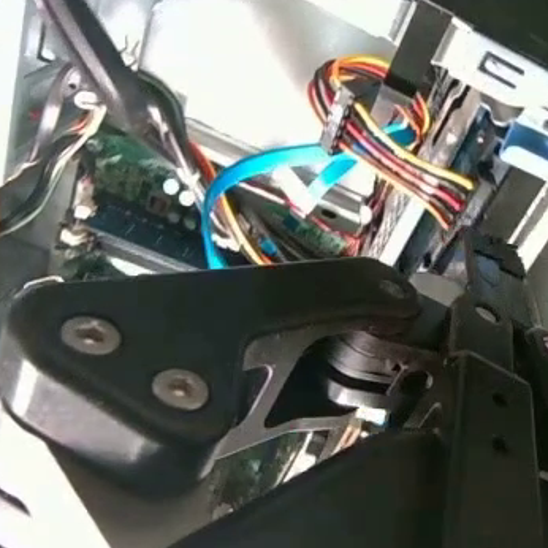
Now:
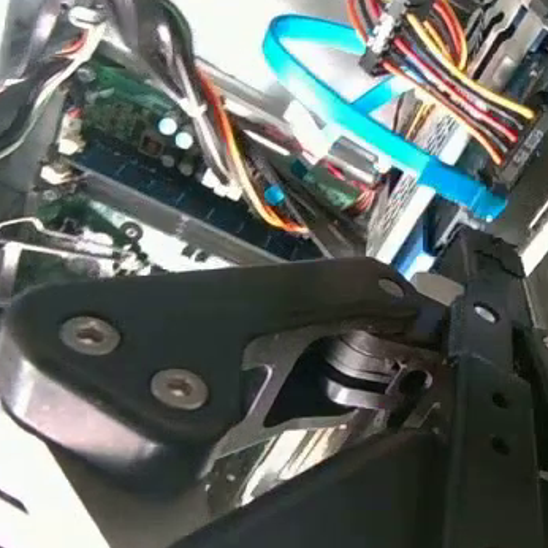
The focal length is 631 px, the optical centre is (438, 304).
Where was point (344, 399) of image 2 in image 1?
moved
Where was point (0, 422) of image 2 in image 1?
on the gripper
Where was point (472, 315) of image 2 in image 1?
on the gripper
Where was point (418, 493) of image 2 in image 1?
on the gripper
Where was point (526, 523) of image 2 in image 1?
on the gripper
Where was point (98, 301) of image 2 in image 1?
on the gripper
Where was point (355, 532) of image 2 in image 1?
on the gripper
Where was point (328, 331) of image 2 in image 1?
on the gripper
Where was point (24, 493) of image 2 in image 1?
on the gripper
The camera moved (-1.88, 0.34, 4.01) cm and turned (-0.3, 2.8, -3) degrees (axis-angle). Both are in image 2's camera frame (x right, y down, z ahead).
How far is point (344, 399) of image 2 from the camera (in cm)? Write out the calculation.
Match in image 1: it moved, so can't triangulate
Estimated depth ≈ 10.8 cm
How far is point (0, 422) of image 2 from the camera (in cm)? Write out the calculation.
Match in image 1: it moves with the camera, so can't triangulate
Estimated depth ≈ 6.9 cm
